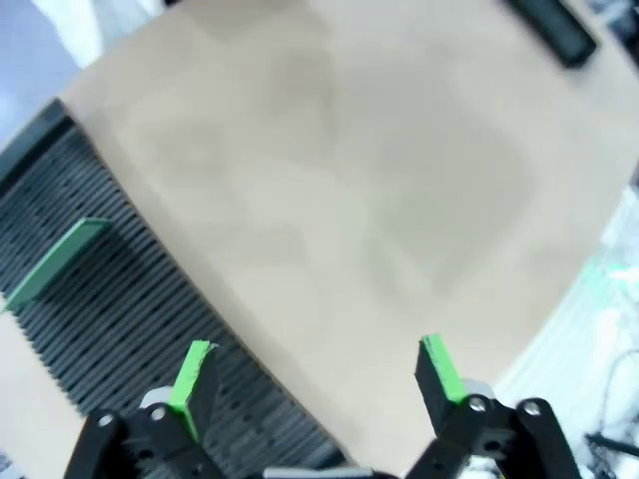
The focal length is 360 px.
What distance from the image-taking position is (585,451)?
508 millimetres

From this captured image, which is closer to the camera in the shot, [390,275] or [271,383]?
[271,383]

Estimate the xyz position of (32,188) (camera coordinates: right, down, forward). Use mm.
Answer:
(-296, -59, 287)

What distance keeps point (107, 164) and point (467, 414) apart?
375 millimetres

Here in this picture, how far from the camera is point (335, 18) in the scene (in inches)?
14.98

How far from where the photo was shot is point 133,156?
0.33m

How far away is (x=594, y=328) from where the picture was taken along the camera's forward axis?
54.6 cm

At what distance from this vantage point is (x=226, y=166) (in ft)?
1.12

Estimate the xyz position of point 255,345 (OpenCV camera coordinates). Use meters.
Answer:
(-0.059, 0.094, 0.326)

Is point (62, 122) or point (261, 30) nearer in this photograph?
point (62, 122)

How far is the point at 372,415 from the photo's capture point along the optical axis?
0.33 meters

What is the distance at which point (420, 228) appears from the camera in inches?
14.31

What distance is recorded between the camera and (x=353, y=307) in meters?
0.34

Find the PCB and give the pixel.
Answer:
[54,260]

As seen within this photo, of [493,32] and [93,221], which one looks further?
[493,32]

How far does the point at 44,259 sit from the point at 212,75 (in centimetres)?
25.3

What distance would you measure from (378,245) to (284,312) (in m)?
0.11

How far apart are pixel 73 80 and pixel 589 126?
715 mm
